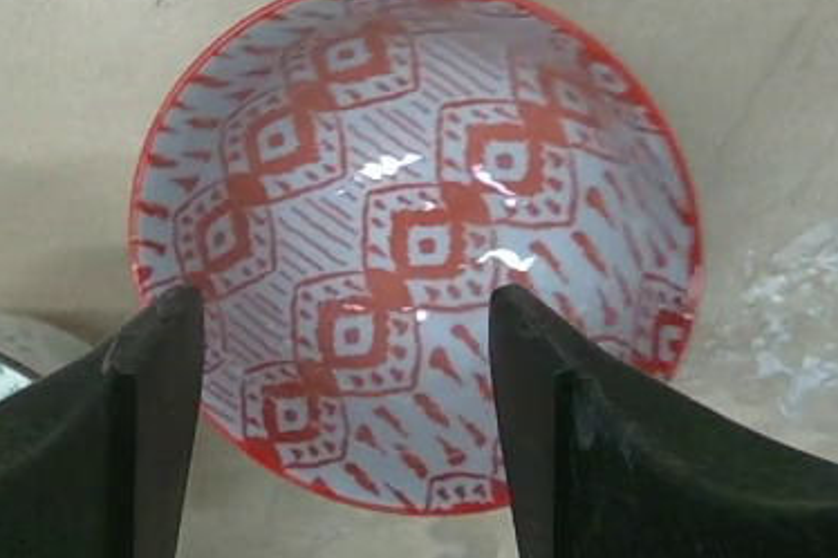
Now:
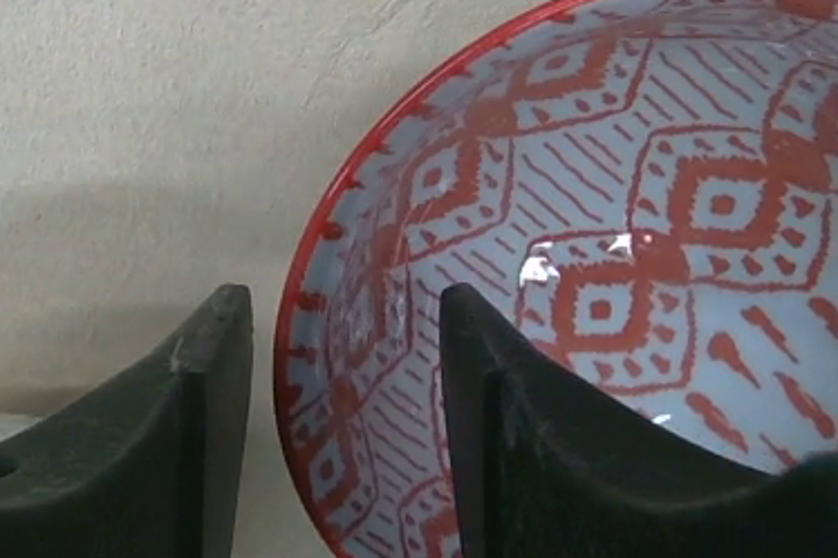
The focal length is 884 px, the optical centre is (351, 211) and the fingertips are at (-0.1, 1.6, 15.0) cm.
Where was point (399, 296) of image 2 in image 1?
[262, 229]
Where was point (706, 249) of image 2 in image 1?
[500, 197]
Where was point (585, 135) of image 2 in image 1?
[393, 109]
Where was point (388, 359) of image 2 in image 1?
[253, 273]
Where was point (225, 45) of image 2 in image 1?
[154, 55]
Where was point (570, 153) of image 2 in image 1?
[384, 123]
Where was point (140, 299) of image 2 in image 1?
[108, 241]
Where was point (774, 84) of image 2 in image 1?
[505, 65]
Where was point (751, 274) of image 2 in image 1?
[533, 215]
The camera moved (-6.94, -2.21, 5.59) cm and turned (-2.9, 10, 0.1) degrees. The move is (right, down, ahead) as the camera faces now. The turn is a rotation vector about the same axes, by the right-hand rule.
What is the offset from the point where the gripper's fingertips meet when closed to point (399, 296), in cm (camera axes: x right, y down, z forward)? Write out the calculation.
In image 1: (262, 229)
Lens distortion: small
With the camera's turn undone = (262, 229) rotated by (2.9, -10, -0.1) degrees = (102, 184)
Parallax in x = 102 - 399 = -297 px
Pixels from centre = 102 - 351 = -249 px
Depth = (focal length * move right - pixels from centre * move ahead) / parallax = (884 * (-6.94) - (-249) * 5.59) / (-297) = (-6134.96 - (-1391.91)) / (-297) = -4743.05 / (-297) = 16.0 cm
Right of the camera = (x - centre x) * depth / focal length = (399 - 351) * 16.0 / 884 = 0.9 cm
Down from the camera = (y - centre y) * depth / focal length = (296 - 211) * 16.0 / 884 = 1.5 cm
From the fingertips = (right, down, depth) - fingertips = (0.9, 1.5, 16.0) - (-0.1, 1.6, 15.0) = (1.0, -0.1, 1.0) cm
Between the fingers? maybe
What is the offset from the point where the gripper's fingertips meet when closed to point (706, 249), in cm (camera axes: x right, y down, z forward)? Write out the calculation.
In image 1: (500, 197)
Lens distortion: small
With the camera's turn undone = (500, 197) rotated by (2.9, -10, -0.1) degrees = (344, 152)
Parallax in x = 344 - 706 = -362 px
Pixels from centre = 344 - 351 = -7 px
Depth = (focal length * move right - pixels from centre * move ahead) / parallax = (884 * (-6.94) - (-7) * 5.59) / (-362) = (-6134.96 - (-39.13)) / (-362) = -6095.83 / (-362) = 16.8 cm
Right of the camera = (x - centre x) * depth / focal length = (706 - 351) * 16.8 / 884 = 6.7 cm
Down from the camera = (y - centre y) * depth / focal length = (249 - 211) * 16.8 / 884 = 0.7 cm
From the fingertips = (right, down, depth) - fingertips = (6.7, 0.7, 16.8) - (-0.1, 1.6, 15.0) = (6.8, -0.9, 1.8) cm
Between the fingers? no
